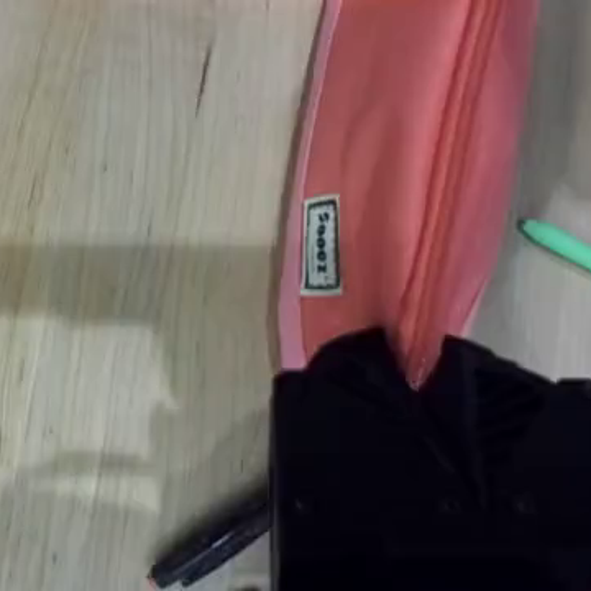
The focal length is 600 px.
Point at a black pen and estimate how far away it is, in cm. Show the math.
Position in the image: (212, 550)
Opposite edges: (203, 526), (226, 560)
Apparent size = √((226 - 203)² + (560 - 526)²) = 41 px
Actual size ≈ 1.6 cm
Depth = focal length × actual size / apparent size = 600 × 1.6 / 41 = 23.4 cm
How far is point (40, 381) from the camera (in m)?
0.24
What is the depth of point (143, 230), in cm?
25.2
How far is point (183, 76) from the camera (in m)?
0.26
